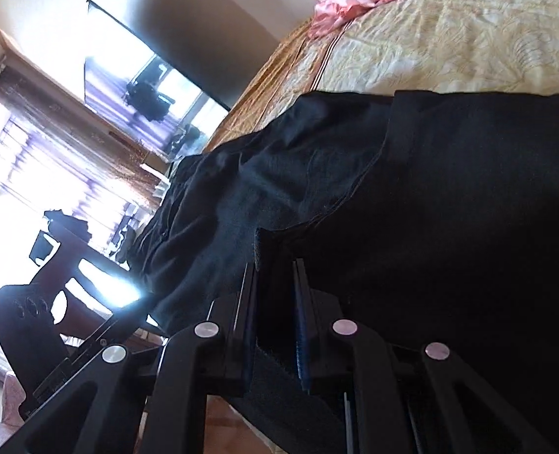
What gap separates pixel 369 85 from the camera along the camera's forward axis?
0.25 m

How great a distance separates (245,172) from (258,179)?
0.03 meters

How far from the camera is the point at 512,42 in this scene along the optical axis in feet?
0.46

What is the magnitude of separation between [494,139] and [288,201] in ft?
0.52

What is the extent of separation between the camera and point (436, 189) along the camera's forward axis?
13.9cm

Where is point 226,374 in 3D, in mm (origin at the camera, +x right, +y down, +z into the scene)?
(-13, 37, 68)

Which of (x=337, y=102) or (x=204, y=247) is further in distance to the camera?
(x=204, y=247)

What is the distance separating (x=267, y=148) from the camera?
0.938 feet

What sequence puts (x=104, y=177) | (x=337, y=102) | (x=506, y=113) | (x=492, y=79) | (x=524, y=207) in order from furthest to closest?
(x=104, y=177) → (x=337, y=102) → (x=492, y=79) → (x=506, y=113) → (x=524, y=207)

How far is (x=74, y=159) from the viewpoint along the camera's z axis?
106.03 inches

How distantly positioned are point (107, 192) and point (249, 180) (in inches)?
140.65

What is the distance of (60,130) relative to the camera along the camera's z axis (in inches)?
93.08

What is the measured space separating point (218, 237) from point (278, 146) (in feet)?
0.36

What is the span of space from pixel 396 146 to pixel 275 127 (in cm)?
16.9

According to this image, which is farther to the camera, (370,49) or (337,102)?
(370,49)

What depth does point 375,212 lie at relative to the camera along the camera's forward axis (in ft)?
0.51

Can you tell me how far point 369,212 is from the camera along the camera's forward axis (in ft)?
0.51

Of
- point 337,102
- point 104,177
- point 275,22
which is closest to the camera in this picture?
point 337,102

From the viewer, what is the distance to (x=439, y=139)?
0.15 meters

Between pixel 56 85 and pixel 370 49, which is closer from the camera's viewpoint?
pixel 370 49

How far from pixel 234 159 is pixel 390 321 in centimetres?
25.3

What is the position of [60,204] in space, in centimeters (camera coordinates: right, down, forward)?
(-264.8, -19.9, 297.2)

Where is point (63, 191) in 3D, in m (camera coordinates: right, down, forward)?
(-2.576, -0.356, 2.935)
